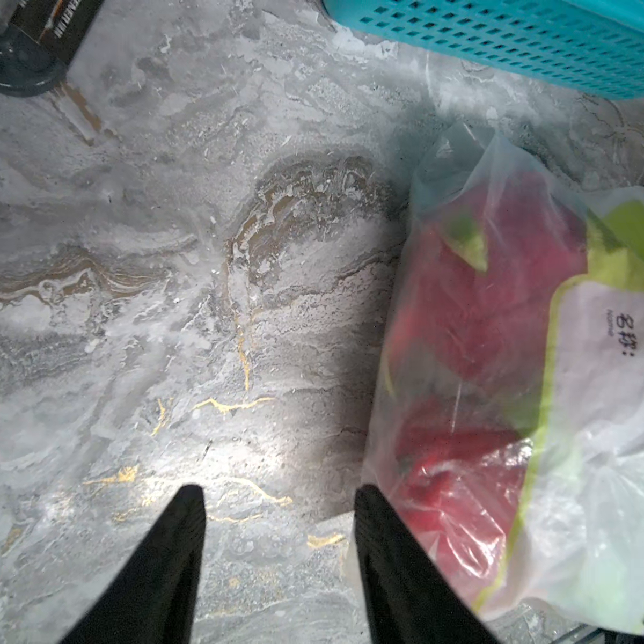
- the bag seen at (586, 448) lateral offset from the jaws: right: 11.2 cm
- end effector advance needed to reach the bag: 3.4 cm
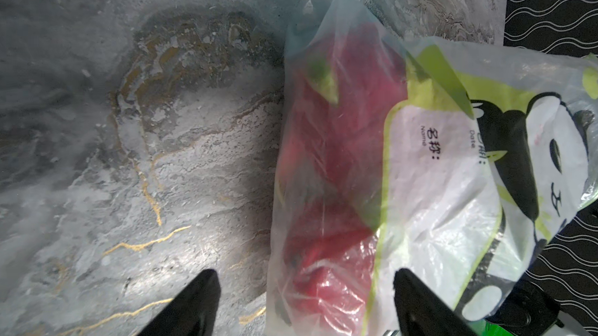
- the bag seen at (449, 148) lateral offset from the jaws: right: 7.3 cm
- end effector advance needed to reach the bag: 4.6 cm
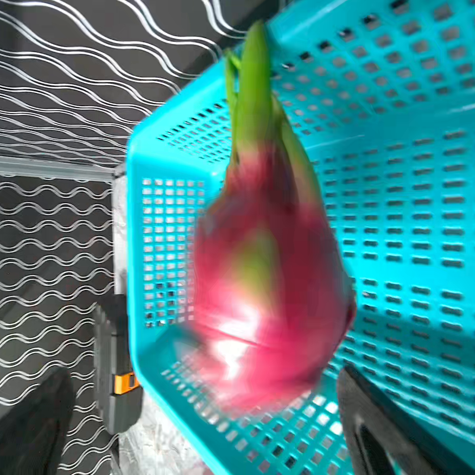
- the teal perforated basket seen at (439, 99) lateral offset from the jaws: right: 13.7 cm
- end effector advance needed to reach the teal perforated basket: 11.5 cm
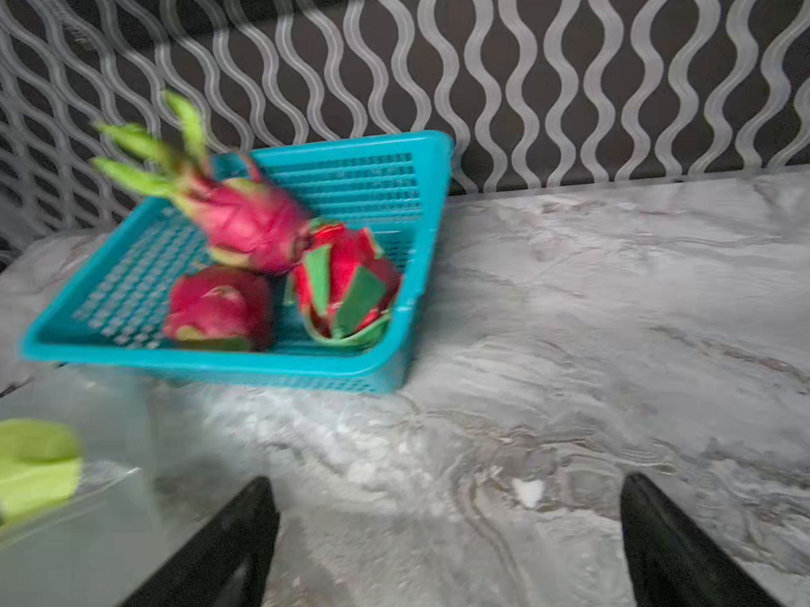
- the dragon fruit seen at (220, 306) lateral offset from the jaws: left: 20.8 cm
- end effector advance needed to reach the teal perforated basket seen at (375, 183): 39.6 cm
